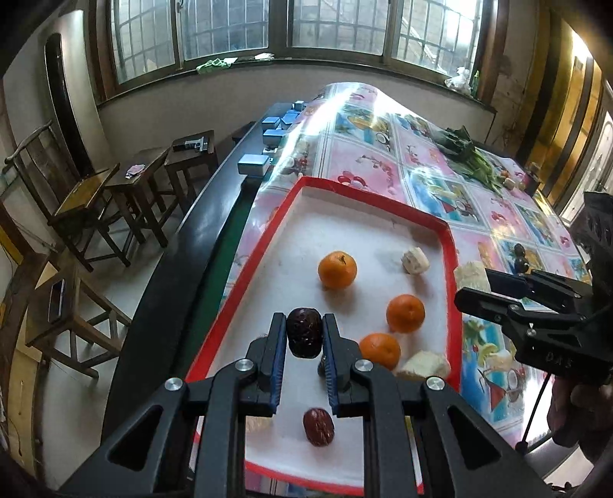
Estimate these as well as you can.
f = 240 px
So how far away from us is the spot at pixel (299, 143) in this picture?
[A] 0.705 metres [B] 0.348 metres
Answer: B
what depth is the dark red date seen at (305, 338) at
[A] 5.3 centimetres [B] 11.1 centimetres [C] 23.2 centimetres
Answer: B
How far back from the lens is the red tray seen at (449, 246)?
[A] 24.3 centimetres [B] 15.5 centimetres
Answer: A
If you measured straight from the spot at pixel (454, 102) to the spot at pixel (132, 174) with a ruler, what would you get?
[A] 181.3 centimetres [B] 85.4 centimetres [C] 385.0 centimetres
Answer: A
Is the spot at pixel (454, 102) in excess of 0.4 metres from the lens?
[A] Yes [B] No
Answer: A
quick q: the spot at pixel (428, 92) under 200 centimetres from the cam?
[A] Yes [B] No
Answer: A
